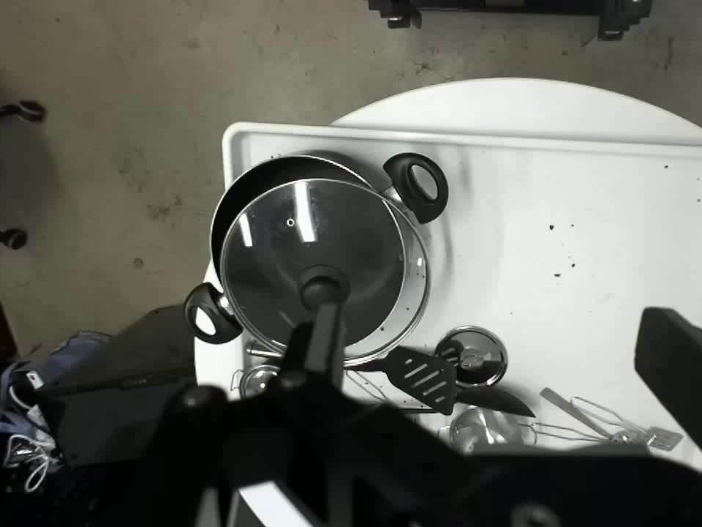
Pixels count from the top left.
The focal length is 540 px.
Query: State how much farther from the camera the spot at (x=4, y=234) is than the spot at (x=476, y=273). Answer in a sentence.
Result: I'd say 1098 mm.
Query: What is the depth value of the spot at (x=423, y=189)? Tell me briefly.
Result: 584 mm or so.
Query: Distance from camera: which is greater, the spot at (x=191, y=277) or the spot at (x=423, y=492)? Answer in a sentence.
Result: I'd go with the spot at (x=191, y=277).
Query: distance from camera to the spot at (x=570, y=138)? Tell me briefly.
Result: Looks like 610 mm.
